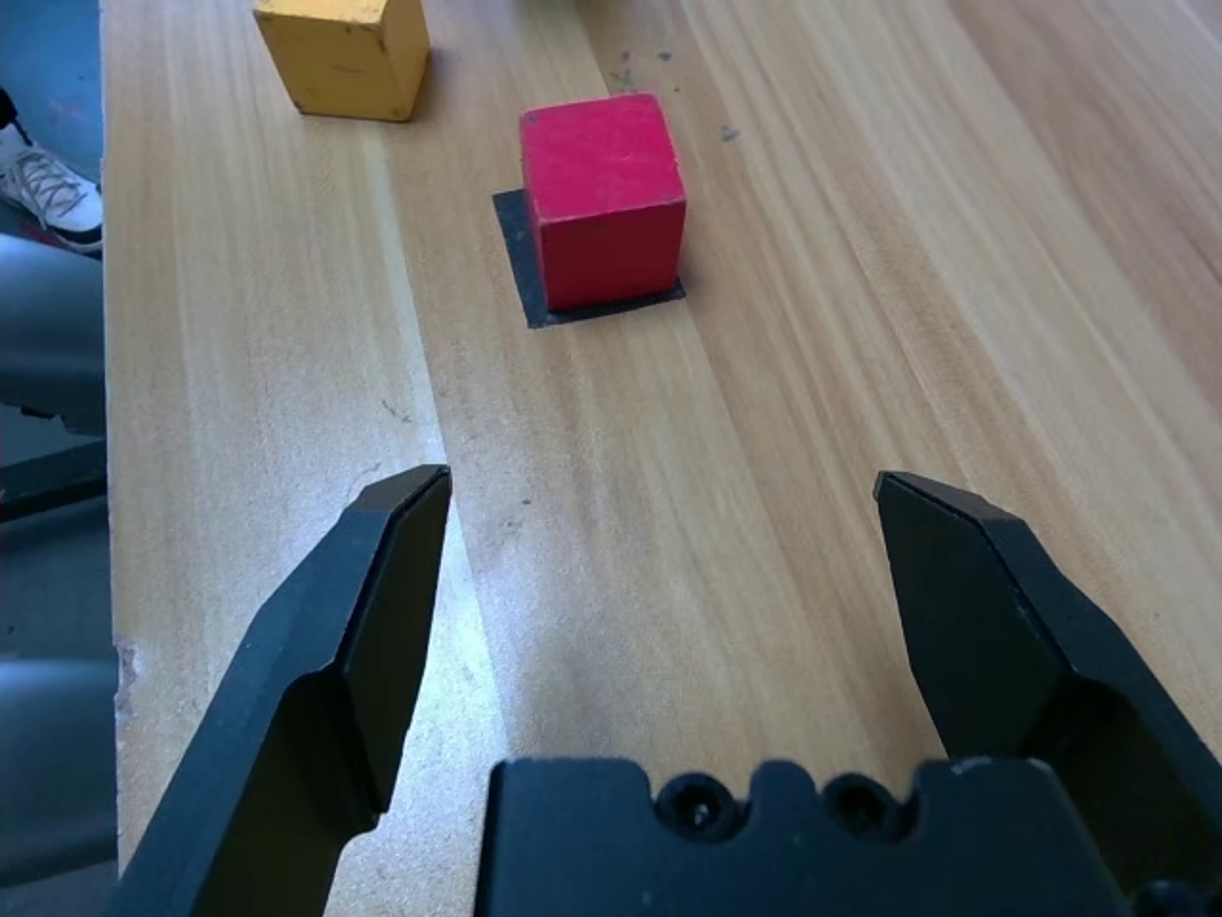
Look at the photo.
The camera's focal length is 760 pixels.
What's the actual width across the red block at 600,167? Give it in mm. about 41 millimetres
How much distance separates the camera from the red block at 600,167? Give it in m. about 0.205 metres
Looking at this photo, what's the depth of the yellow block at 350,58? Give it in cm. about 24.0 centimetres
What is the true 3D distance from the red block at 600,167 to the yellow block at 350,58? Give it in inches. about 4.0 inches
